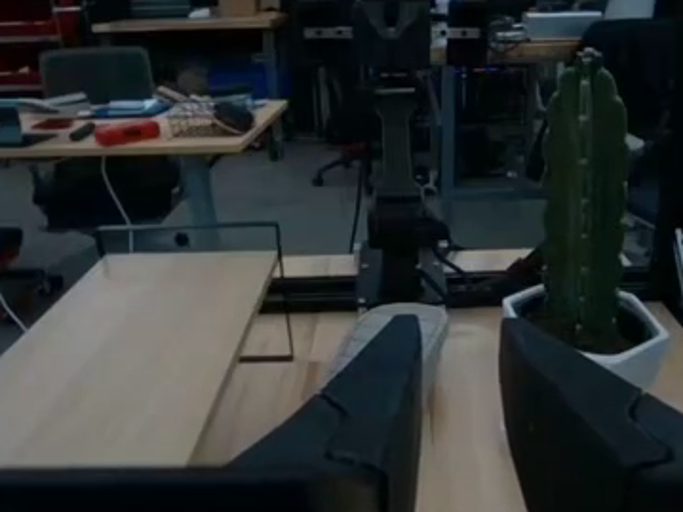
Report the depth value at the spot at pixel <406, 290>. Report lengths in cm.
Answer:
roughly 83.6 cm
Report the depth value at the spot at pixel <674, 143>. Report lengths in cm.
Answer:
roughly 72.3 cm
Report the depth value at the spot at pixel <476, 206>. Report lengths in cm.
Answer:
roughly 339.1 cm
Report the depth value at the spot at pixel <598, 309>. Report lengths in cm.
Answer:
roughly 50.6 cm
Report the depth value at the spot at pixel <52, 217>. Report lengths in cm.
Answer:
roughly 261.1 cm
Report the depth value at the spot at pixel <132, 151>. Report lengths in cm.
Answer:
roughly 204.9 cm
